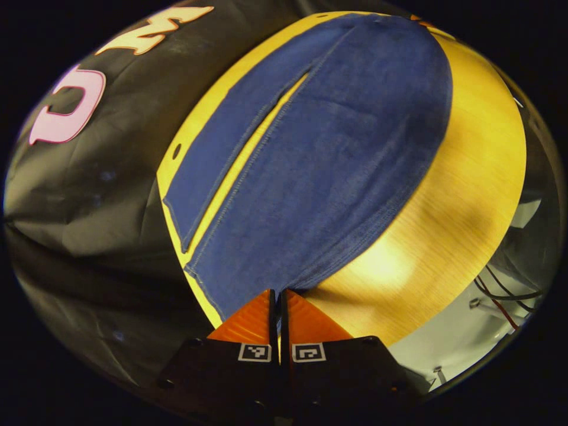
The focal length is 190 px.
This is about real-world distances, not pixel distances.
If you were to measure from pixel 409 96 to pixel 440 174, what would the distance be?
3.76 inches

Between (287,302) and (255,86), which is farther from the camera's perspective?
(255,86)

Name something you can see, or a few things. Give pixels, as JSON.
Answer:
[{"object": "wooden table", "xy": [461, 195]}]

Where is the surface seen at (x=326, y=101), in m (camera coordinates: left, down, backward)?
(-0.048, -0.143, -0.176)

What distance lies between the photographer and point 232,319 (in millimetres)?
95

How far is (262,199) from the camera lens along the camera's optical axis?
0.654ft

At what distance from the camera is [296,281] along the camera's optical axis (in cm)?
15.5

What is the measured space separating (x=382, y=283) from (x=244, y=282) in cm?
14.0

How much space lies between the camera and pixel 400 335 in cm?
9.4

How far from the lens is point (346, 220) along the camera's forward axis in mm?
141

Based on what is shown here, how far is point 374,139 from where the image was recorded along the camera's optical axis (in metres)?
0.137

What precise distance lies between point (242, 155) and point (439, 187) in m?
0.231

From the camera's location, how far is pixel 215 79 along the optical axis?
1.469ft

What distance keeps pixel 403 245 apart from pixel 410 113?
129 mm

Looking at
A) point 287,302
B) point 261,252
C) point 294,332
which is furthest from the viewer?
point 261,252

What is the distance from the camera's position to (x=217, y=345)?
62 millimetres

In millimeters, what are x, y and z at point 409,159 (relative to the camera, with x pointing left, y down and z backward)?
(-97, -47, -117)
